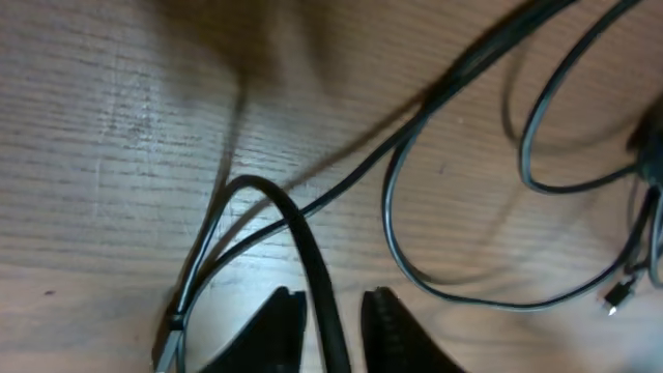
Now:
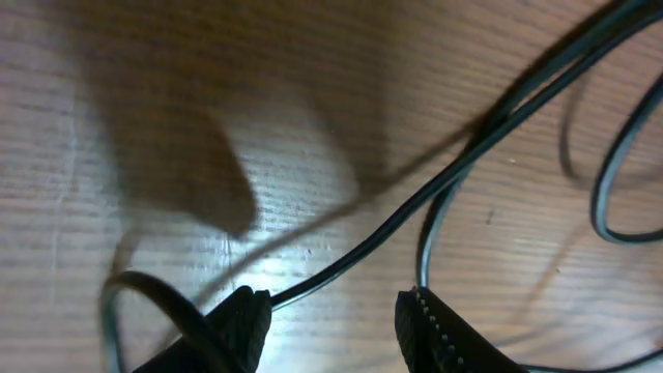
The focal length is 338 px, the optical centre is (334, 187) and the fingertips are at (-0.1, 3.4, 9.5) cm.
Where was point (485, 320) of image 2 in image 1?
[441, 260]
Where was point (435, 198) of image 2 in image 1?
[397, 147]
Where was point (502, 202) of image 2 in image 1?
[453, 156]
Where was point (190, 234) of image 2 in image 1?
[198, 166]
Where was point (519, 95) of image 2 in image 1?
[463, 66]
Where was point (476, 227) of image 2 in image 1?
[430, 176]
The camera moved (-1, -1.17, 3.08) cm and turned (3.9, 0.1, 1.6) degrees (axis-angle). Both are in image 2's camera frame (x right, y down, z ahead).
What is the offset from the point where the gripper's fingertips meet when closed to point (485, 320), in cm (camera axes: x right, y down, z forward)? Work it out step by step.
Match in image 1: (441, 260)
Lens distortion: small
Without the rotation = (441, 260) rotated by (-3.9, -0.1, -1.6) degrees = (445, 281)
Shift in x = 445 - 485 = -40 px
Pixels from centre = 445 - 334 = 111 px
Depth = (focal length · move right - pixels from centre · move ahead) / shift = (338 · (-1) - 111 · 3.08) / (-40) = (-338 - 341.88) / (-40) = -679.88 / (-40) = 17.0 cm
Right of the camera ≈ 7.7 cm
Down from the camera ≈ 6.8 cm
From the fingertips = (right, down, depth) - fingertips = (7.7, 6.8, 17.0) - (-0.1, 3.4, 9.5) = (7.8, 3.4, 7.5) cm
Would closing now pinch that exact spot? no
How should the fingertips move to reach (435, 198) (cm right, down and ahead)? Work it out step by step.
Match in image 1: (397, 147)
Lens distortion: small
Without the rotation = (397, 147) rotated by (-3.9, -0.1, -1.6) degrees = (395, 168)
Shift in x = 395 - 435 = -40 px
Pixels from centre = 395 - 334 = 61 px
Depth = (focal length · move right - pixels from centre · move ahead) / shift = (338 · (-1) - 61 · 3.08) / (-40) = (-338 - 187.88) / (-40) = -525.88 / (-40) = 13.1 cm
Right of the camera = (x - centre x) · depth / focal length = (435 - 334) · 13.1 / 338 = 3.9 cm
Down from the camera = (y - centre y) · depth / focal length = (198 - 187) · 13.1 / 338 = 0.4 cm
From the fingertips = (right, down, depth) - fingertips = (3.9, 0.4, 13.1) - (-0.1, 3.4, 9.5) = (4.0, -3.0, 3.6) cm
Would closing now pinch that exact spot? no
